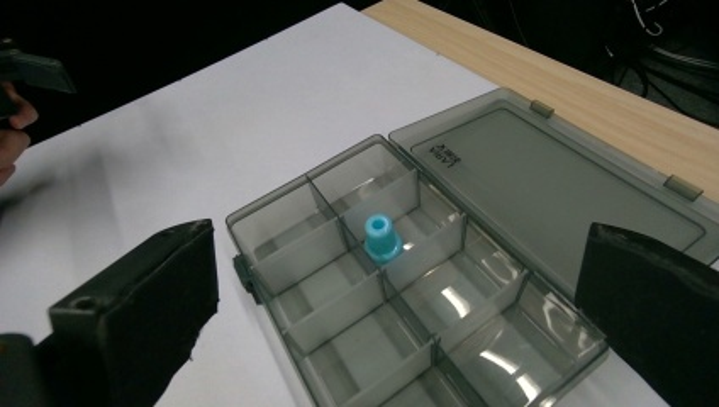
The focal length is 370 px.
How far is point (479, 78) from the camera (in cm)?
36.8
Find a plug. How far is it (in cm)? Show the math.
Pixel: (380, 236)
Opposite edges: (365, 247), (395, 231)
Apparent span = √((395 − 365)² + (247 − 231)²) = 34 px
Real span ≈ 2.2 cm
Depth = focal length × real span / apparent span = 370 × 2.2 / 34 = 23.9 cm
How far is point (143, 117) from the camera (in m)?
0.43
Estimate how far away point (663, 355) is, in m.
0.06
